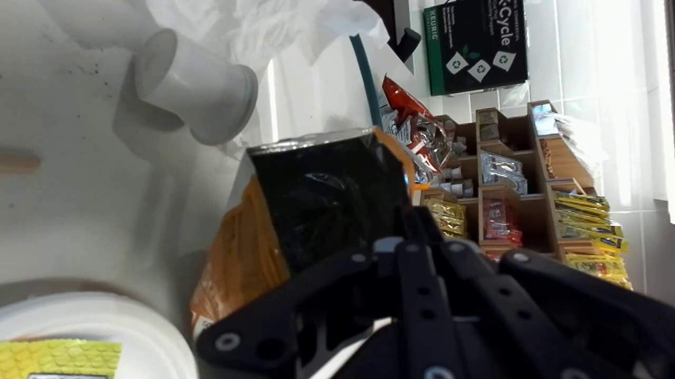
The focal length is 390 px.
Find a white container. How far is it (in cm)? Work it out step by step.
Position in the image: (200, 87)
Edge pixels: (178, 115), (210, 51)
Size in the image = sqrt((210 - 178)^2 + (115 - 51)^2) = 72 px
True size ≈ 3.5 cm
Depth = focal length * true size / size in the image = 390 * 3.5 / 72 = 19.0 cm
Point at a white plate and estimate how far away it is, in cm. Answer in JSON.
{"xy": [95, 316], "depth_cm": 14.8}
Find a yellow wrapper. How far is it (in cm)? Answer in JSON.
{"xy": [38, 359], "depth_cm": 13.1}
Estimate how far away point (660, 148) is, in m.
1.17
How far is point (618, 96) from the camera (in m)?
1.27
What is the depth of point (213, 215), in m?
0.23
